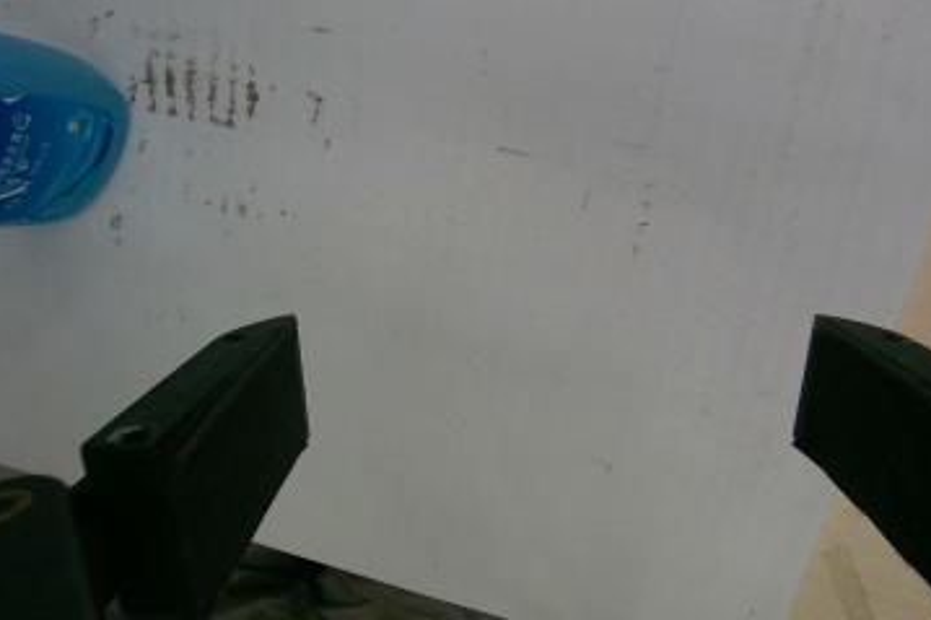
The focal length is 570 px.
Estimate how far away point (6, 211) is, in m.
0.254
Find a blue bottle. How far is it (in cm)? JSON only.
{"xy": [37, 110], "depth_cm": 23.6}
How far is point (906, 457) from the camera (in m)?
0.075
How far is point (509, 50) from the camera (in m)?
0.249
